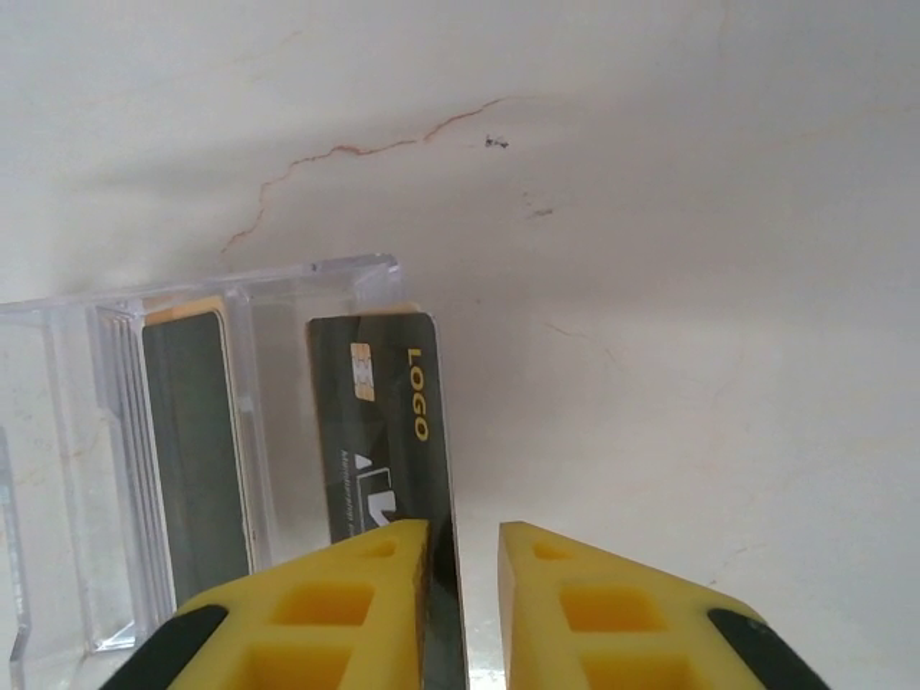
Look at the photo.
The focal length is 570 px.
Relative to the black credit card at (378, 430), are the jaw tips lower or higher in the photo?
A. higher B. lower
B. lower
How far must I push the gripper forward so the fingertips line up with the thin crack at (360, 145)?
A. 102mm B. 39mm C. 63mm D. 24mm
A. 102mm
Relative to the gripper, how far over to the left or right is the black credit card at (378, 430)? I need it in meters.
left 0.017m
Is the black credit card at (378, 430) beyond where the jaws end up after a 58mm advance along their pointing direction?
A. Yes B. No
B. No
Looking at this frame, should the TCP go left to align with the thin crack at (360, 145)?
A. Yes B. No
A. Yes
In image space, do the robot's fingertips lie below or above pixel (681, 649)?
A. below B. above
B. above
